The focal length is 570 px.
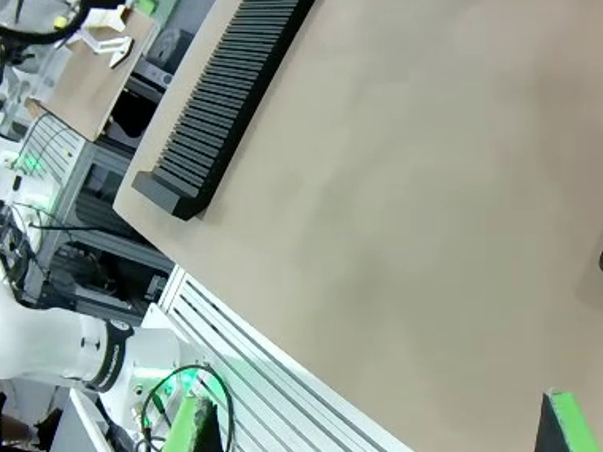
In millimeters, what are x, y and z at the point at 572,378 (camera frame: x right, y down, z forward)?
(204, 116, 391)

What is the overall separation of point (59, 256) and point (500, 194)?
2362mm

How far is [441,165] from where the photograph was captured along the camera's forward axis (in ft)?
1.811

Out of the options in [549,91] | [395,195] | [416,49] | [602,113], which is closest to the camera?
[602,113]

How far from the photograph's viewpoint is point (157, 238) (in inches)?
35.57

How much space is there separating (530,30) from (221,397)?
710 mm

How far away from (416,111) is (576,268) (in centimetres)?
25.7

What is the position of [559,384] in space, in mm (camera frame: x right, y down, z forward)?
(196, 122, 397)

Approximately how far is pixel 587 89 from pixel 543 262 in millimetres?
165

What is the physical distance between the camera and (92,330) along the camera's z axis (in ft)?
3.031

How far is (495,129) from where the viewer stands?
1.706 ft

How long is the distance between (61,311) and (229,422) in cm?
33.7

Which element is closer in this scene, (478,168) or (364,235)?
(478,168)

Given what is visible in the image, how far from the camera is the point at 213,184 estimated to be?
0.821 metres

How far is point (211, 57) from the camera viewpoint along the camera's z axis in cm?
94.1

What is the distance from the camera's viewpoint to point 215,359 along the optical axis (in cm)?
95.4

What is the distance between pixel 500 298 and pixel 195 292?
70.9cm

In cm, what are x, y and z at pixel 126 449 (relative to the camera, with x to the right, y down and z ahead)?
(-35.7, 43.9, 105.0)

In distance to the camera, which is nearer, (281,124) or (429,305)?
(429,305)

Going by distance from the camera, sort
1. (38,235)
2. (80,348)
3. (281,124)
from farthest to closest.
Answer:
1. (38,235)
2. (80,348)
3. (281,124)

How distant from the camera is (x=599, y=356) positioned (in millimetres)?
382

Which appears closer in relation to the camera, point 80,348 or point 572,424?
point 572,424

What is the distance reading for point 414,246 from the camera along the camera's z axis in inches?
21.35
